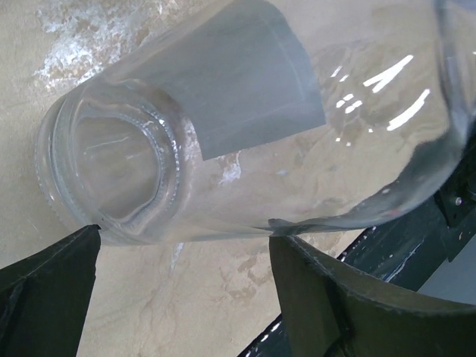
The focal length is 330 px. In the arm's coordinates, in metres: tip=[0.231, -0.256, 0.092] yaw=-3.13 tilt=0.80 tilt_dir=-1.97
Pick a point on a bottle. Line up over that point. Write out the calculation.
Bottle: pixel (275, 125)
Where the gripper would land: (144, 200)
Offset right in the picture ≈ 0.109 m
Offset up in the picture ≈ 0.053 m
Picture right, in the arm's axes = (cos(yaw), sin(yaw)) = (cos(-3.13), sin(-3.13)) = (-1.000, -0.012)
Picture up, in the arm's axes = (-sin(yaw), cos(yaw)) = (0.012, -1.000)
Move = offset right × picture right + offset up × picture up = 0.109 × (-1.000, -0.012) + 0.053 × (0.012, -1.000) = (-0.108, -0.054) m
New position = tip + move = (0.231, -0.256) + (-0.108, -0.054) = (0.123, -0.310) m
Distance to move = √((-0.108)² + (-0.054)²) = 0.121 m
Lined up already (within 0.02 m)? 0.121 ≥ 0.02, so no
